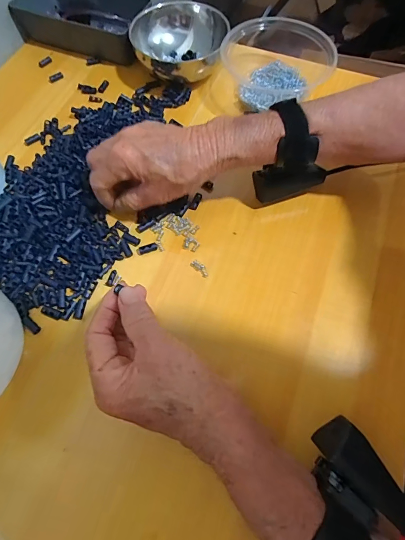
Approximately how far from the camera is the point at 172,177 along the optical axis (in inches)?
11.50

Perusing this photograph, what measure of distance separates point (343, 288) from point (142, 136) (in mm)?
237

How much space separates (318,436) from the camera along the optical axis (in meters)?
0.26

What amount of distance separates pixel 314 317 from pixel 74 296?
0.23m

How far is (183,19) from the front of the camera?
1.372ft

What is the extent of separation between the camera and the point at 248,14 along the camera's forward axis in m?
1.28

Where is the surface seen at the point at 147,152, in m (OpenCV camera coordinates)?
(-0.047, -0.103, 0.285)

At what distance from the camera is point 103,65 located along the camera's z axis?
0.45 metres

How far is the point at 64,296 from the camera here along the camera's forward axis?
1.095 feet

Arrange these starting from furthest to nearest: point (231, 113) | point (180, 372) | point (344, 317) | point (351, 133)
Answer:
1. point (231, 113)
2. point (344, 317)
3. point (351, 133)
4. point (180, 372)

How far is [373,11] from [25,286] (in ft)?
3.17

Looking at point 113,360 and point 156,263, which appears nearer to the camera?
point 113,360

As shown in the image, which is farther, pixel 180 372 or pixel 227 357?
pixel 227 357

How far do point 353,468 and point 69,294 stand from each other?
0.27 m

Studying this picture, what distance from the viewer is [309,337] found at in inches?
12.58

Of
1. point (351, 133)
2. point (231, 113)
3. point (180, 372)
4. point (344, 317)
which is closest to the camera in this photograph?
point (180, 372)

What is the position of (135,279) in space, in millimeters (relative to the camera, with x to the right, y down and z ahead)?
(-65, 6, 341)

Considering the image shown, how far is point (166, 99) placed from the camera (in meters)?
0.43

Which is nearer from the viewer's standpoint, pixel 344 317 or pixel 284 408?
pixel 284 408

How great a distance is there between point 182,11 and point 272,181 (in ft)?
0.87

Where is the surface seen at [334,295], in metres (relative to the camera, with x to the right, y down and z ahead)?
(0.126, 0.021, 0.333)

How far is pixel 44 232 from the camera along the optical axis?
34.5cm

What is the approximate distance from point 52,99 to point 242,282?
1.145ft
